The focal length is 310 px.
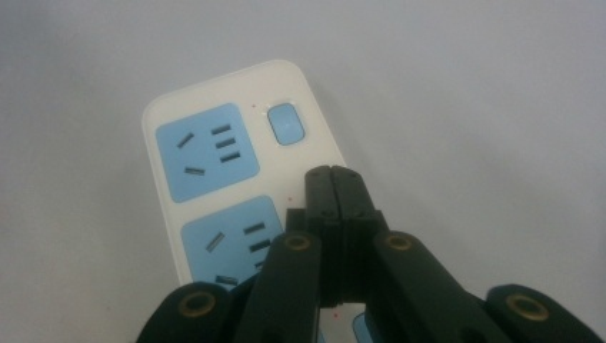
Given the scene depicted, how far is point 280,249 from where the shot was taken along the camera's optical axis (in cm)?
6.9

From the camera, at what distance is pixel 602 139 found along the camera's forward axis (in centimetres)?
15.7

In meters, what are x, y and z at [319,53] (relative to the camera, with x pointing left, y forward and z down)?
(-0.009, 0.172, -0.065)

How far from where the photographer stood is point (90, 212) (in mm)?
142

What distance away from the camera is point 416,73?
168 millimetres

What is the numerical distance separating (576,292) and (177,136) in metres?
0.180

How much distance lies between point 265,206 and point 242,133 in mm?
31

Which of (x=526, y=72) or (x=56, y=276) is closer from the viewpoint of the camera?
(x=56, y=276)

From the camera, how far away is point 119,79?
165 mm

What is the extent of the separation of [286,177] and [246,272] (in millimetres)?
36

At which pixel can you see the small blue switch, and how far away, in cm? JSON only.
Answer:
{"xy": [286, 123], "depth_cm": 12.6}

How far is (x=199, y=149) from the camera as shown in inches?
4.77

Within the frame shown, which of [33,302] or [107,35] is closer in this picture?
[33,302]

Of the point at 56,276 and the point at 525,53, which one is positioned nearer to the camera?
the point at 56,276

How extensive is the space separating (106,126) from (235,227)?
0.097 metres

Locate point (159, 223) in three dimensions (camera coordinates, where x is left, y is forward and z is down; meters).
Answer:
(0.065, 0.141, 0.024)

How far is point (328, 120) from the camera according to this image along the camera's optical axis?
15.8 centimetres

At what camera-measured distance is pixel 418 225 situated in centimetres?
14.2
